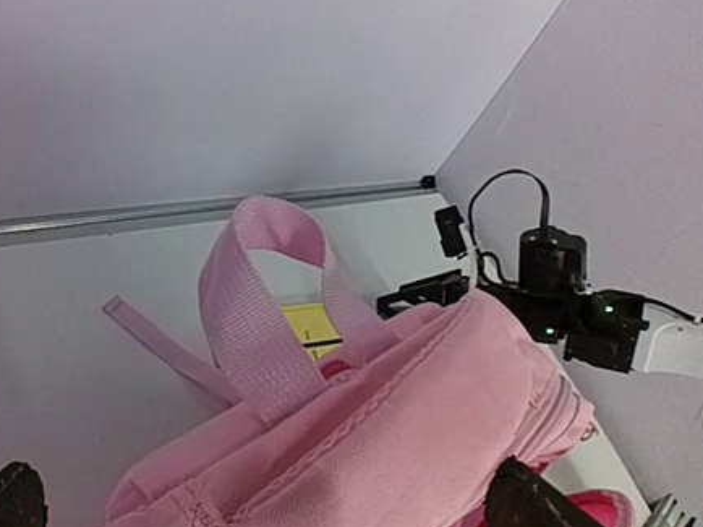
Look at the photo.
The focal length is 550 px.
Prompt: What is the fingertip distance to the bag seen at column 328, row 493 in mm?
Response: approx. 38 mm

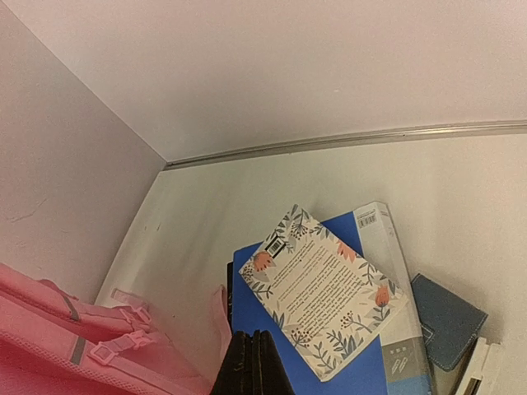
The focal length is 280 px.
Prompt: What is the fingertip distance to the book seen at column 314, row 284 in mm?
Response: approx. 242 mm

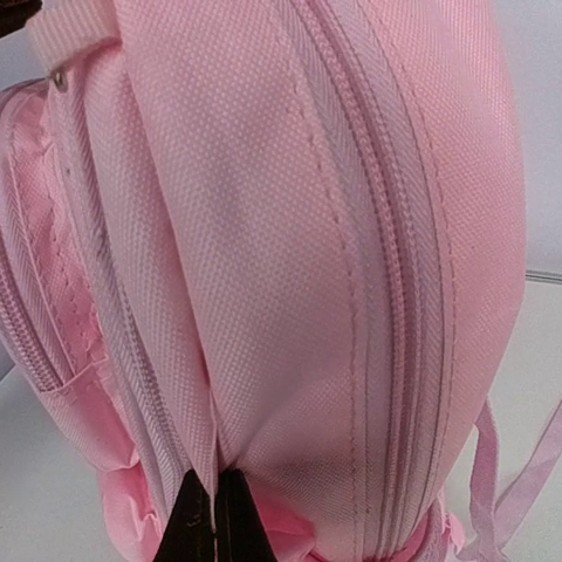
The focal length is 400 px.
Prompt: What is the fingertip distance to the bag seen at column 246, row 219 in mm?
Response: approx. 69 mm

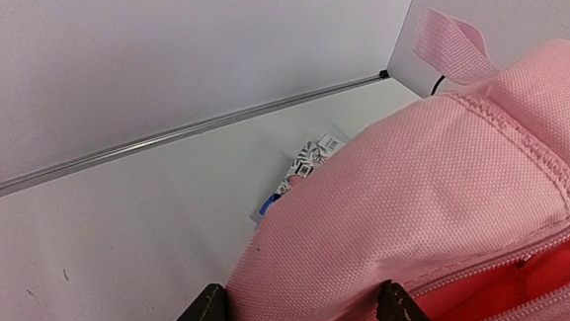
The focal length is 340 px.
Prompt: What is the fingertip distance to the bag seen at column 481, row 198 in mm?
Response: approx. 58 mm

